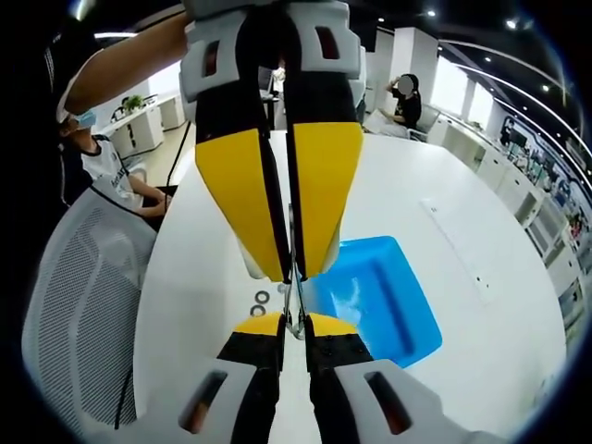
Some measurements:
- I need to know if the container near (397, 305) is closer than 15 cm to the camera.
1. No 2. Yes
- 1. No
- What is the depth separation between the point at (248, 228) and the point at (201, 323), the farther of the two?
1. 11 cm 2. 15 cm
- 2. 15 cm
- How far off is the point at (343, 160) from whoever took this picture?
1. 8 cm 2. 13 cm 3. 5 cm
- 3. 5 cm
- The point at (184, 152) — depth?
1. 222 cm 2. 110 cm 3. 449 cm 4. 54 cm
- 1. 222 cm
